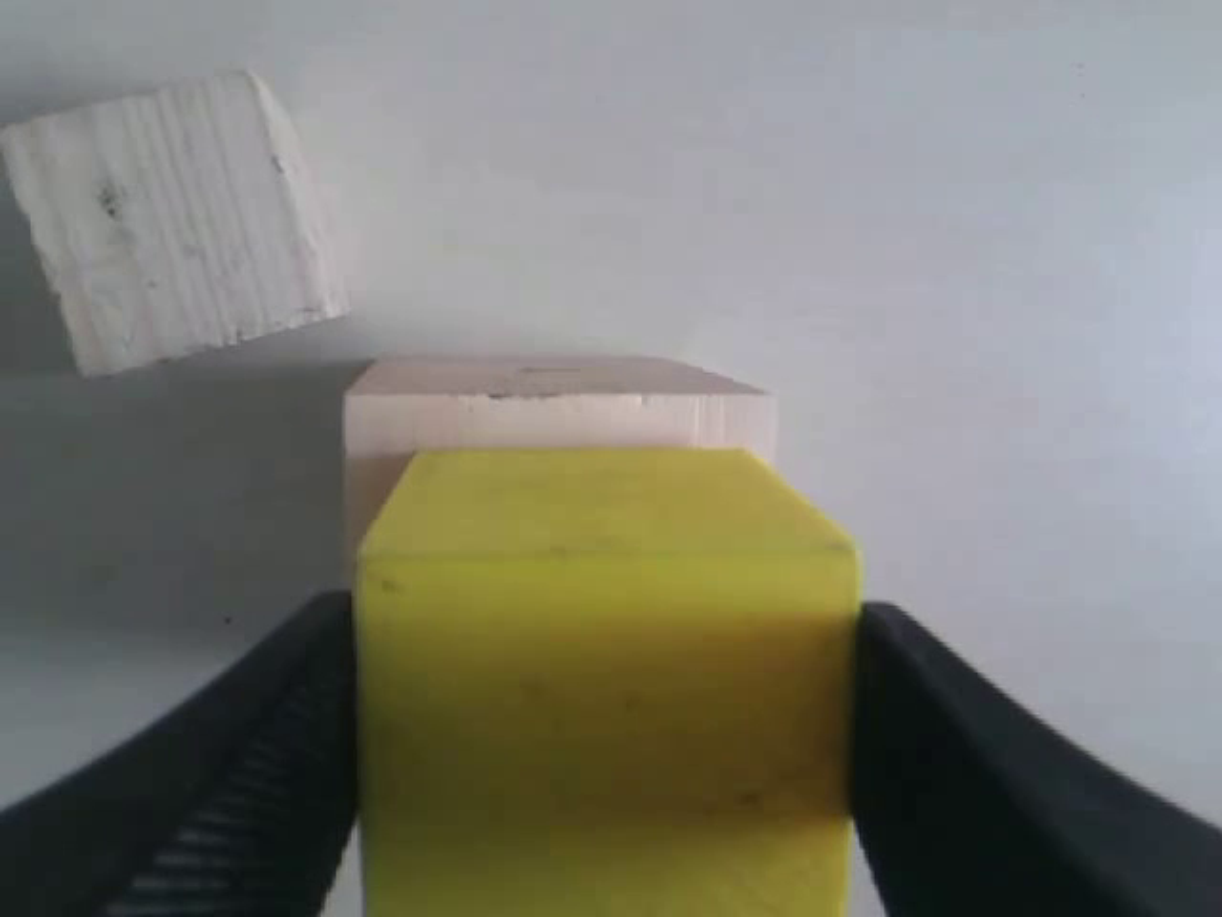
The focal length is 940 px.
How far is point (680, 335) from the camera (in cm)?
25.1
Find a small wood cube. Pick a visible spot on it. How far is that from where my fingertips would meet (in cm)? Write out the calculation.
Where the fingertips would meet: pixel (620, 666), depth: about 12.0 cm
Small wood cube: pixel (167, 201), depth: about 18.1 cm
Ahead = object depth - fingertip depth = 18.1 - 12.0 = 6.1 cm
Right of the fingertips: about -8.6 cm
Down from the fingertips: about -7.3 cm
Distance = sqrt(ahead^2 + right^2 + down^2) = sqrt(6.1^2 + (-8.6)^2 + (-7.3)^2) = 12.8 cm
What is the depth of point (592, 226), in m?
0.24
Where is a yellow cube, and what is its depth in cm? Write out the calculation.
Pixel: (604, 635)
Edges: (359, 682), (850, 682)
Size in pixels = 850 - 359 = 491 px
Real size: about 5.6 cm
Depth = focal length * real size / size in pixels = 940 * 5.6 / 491 = 10.7 cm
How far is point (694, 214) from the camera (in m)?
0.25
